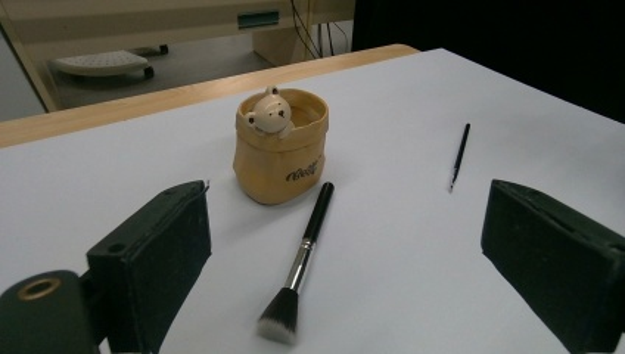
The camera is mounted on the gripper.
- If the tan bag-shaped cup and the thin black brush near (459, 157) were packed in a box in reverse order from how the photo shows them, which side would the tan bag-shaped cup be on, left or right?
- Right.
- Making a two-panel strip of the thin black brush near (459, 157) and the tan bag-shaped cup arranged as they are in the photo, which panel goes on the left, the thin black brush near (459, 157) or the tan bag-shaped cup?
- The tan bag-shaped cup.
